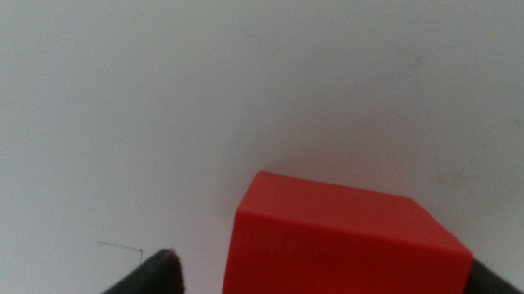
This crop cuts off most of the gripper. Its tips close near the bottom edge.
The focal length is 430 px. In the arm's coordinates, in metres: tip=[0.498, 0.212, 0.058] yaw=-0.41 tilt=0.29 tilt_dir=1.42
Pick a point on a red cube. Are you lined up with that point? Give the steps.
Red cube: pixel (337, 253)
Spot straight below the gripper: (313, 281)
Offset right in the picture: about 0.006 m
Offset up in the picture: about 0.014 m
Picture right, in the arm's axes = (cos(yaw), sin(yaw)) = (cos(-0.41), sin(-0.41)) = (0.917, -0.399)
Picture up, in the arm's axes = (-sin(yaw), cos(yaw)) = (0.399, 0.917)
Move = offset right * picture right + offset up * picture up = 0.006 * (0.917, -0.399) + 0.014 * (0.399, 0.917) = (0.011, 0.010) m
Goal = tip + move = (0.498, 0.212) + (0.011, 0.010) = (0.509, 0.222) m
Distance to move = sqrt(0.011^2 + 0.010^2) = 0.015 m
Lined up (within 0.02 m)? 0.015 < 0.02, so yes
